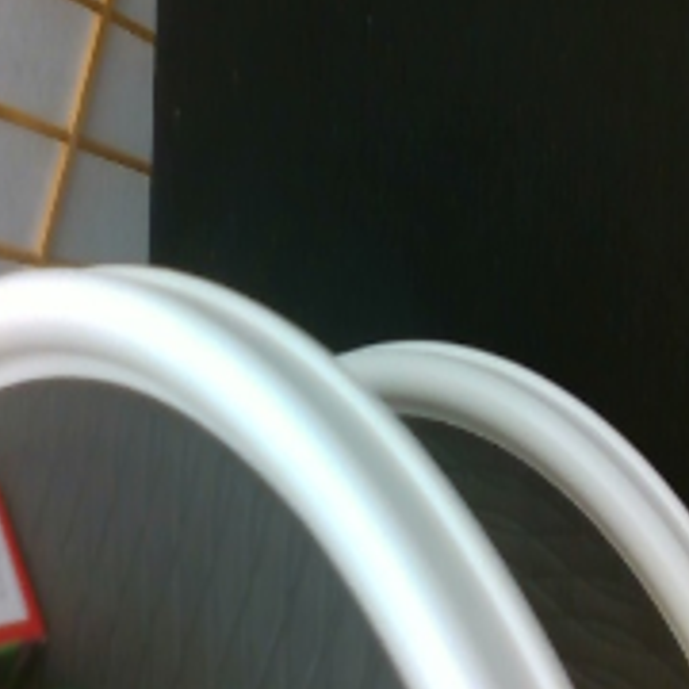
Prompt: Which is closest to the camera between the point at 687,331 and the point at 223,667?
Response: The point at 223,667.

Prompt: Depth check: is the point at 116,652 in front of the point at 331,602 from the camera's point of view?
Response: No.

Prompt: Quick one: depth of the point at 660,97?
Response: About 32.3 cm.

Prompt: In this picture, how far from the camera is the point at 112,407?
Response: About 20.8 cm.

